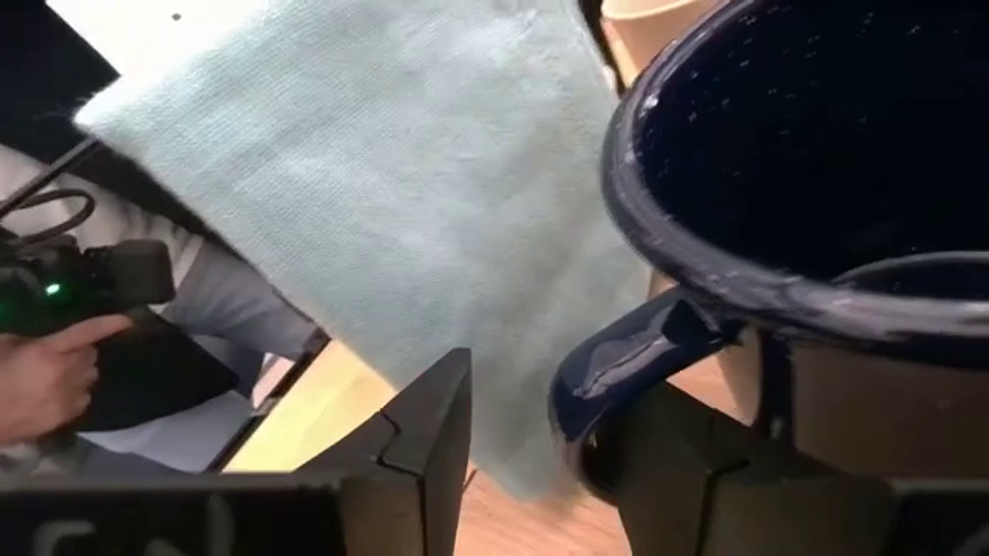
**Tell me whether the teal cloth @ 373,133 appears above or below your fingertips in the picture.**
In the picture, the teal cloth @ 373,133 is above the fingertips.

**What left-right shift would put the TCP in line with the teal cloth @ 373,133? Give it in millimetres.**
37 millimetres to the left, more or less.

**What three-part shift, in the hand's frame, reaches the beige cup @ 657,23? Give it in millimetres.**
The beige cup @ 657,23 is 56 millimetres to the right, 82 millimetres up and 131 millimetres forward.

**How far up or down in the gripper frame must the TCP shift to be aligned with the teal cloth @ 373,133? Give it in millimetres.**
Looks like 47 millimetres up.

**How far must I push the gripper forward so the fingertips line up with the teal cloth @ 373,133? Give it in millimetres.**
22 millimetres more.

